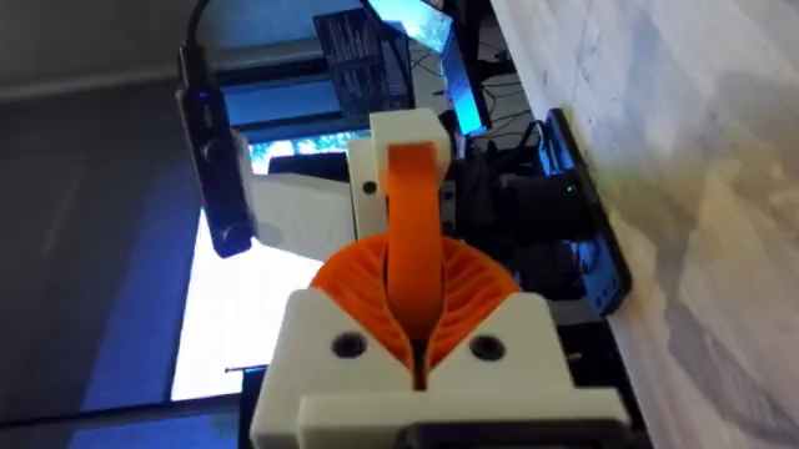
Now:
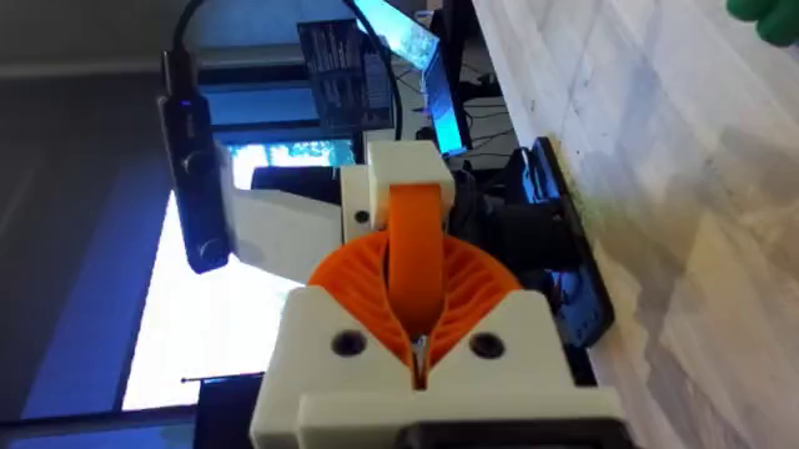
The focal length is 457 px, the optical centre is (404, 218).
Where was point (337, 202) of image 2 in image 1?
[347, 179]
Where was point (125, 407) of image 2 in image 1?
[174, 397]
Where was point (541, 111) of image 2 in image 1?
[552, 82]
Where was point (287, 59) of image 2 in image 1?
[306, 53]
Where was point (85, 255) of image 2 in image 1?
[128, 256]
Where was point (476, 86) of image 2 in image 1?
[492, 63]
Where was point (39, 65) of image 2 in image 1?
[73, 78]
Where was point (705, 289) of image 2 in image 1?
[716, 245]
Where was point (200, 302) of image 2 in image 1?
[238, 296]
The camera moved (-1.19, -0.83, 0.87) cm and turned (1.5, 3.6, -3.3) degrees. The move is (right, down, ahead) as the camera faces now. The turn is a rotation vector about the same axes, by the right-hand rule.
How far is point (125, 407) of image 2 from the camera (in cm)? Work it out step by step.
Same point in image 1: (174, 397)
Lens distortion: small
Corrected for the turn = (174, 397) rotated by (-1.5, -3.6, 3.3) degrees = (123, 403)
Disparity in y = 403 - 407 = -4 px, too small to triangulate
Depth by eye ≈ 228.5 cm
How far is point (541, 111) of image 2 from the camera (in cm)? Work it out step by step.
Same point in image 1: (552, 82)
Lens distortion: small
Corrected for the turn = (552, 82) rotated by (-1.5, -3.6, 3.3) degrees = (527, 105)
Disparity in x = 527 - 541 = -14 px
Pixels from centre = 527 - 404 = 123 px
Depth = (focal length × move right - pixels from centre × move ahead) / disparity = (457 × (-1.19) - 123 × 0.87) / (-14) = (-543.83 - 107.01) / (-14) = -650.84 / (-14) = 46.5 cm
